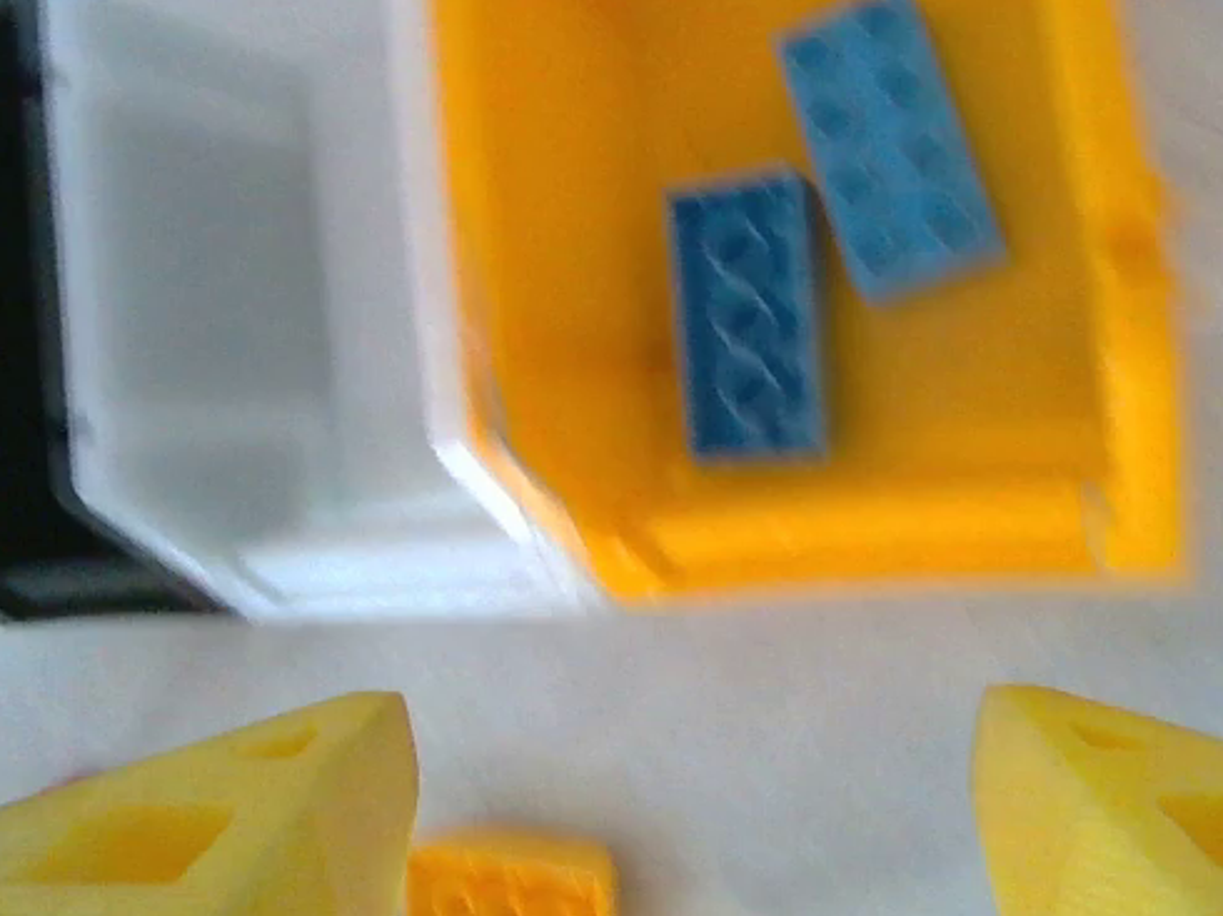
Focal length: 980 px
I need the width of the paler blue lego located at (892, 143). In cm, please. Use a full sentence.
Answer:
From the image, the width of the paler blue lego located at (892, 143) is estimated at 3.3 cm.
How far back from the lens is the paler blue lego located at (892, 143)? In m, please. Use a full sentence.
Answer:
From the lens, the paler blue lego located at (892, 143) is about 0.210 m away.
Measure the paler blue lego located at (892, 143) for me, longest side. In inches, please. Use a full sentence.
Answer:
Measured along its longest side, the paler blue lego located at (892, 143) is about 2.5 in.
